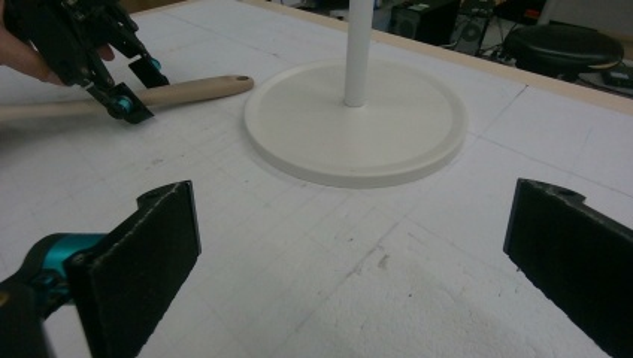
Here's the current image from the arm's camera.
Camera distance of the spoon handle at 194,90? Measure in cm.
Approx. 32.8 cm.
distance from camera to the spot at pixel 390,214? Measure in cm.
Approx. 22.4 cm.
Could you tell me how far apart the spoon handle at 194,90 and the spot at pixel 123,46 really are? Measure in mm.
Approx. 76 mm.
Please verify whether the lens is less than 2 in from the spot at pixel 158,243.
No.
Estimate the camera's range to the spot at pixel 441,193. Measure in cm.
Approx. 23.8 cm.
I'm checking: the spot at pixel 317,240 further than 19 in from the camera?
No.
